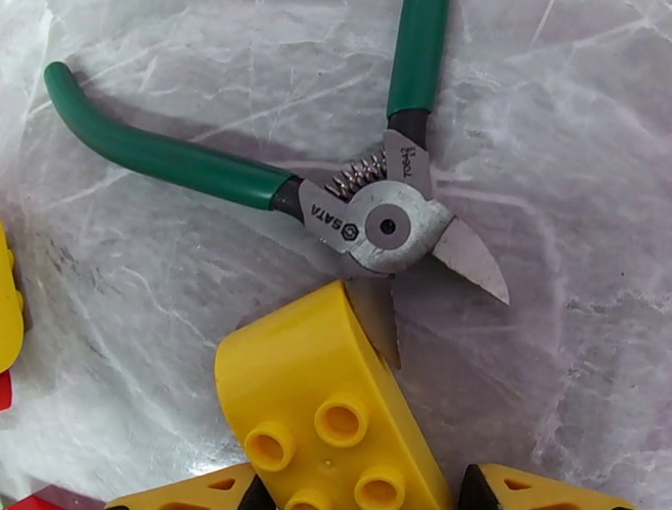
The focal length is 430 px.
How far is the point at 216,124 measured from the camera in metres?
0.102

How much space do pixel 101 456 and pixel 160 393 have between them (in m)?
0.041

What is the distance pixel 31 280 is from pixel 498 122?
0.493ft

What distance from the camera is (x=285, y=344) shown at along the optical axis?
0.080 meters

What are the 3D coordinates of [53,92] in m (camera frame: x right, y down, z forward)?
(-0.093, -0.053, 0.109)

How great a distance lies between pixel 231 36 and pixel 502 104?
0.071m

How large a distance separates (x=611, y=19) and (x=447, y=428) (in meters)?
0.110

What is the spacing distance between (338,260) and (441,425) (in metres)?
0.044

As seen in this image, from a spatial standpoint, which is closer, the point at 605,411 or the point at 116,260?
the point at 605,411

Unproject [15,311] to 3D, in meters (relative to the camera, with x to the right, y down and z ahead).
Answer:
(-0.110, 0.018, 0.113)

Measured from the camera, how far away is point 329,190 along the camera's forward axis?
0.088 m

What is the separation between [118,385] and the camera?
110 mm

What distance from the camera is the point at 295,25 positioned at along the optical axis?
0.098 meters

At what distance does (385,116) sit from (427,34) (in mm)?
21

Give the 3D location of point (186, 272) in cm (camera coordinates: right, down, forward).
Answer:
(-3.7, 0.4, 10.4)

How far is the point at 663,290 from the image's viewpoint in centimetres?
7.8

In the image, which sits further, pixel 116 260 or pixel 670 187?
pixel 116 260

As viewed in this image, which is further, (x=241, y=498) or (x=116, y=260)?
(x=116, y=260)

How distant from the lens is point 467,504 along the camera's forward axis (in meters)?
0.083

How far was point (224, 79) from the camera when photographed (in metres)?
0.102

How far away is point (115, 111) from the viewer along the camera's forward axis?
0.363ft
